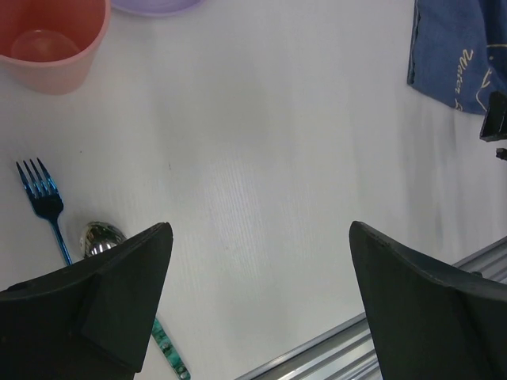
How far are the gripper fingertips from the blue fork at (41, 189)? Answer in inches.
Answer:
9.3 in.
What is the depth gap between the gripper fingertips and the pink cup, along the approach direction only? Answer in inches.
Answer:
8.0 in.
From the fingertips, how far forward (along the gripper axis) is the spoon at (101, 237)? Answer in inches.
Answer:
2.6 in.
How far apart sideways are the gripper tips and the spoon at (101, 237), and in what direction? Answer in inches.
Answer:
5.7 in to the left.
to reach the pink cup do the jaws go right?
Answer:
No.
